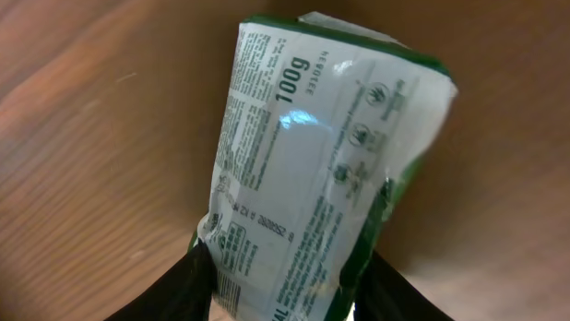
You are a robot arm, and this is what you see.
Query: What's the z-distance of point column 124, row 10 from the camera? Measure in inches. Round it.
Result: 5
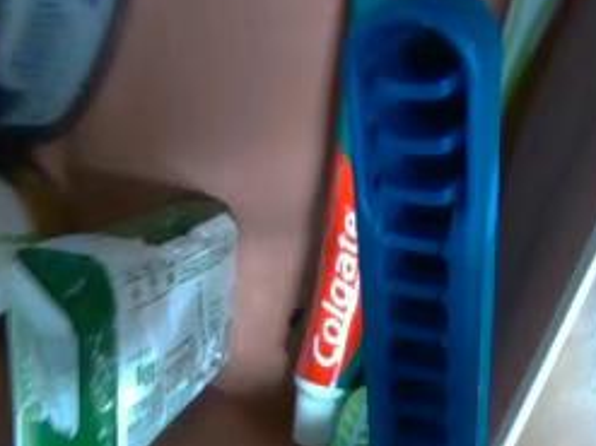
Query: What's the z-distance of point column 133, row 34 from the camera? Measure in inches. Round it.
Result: 10
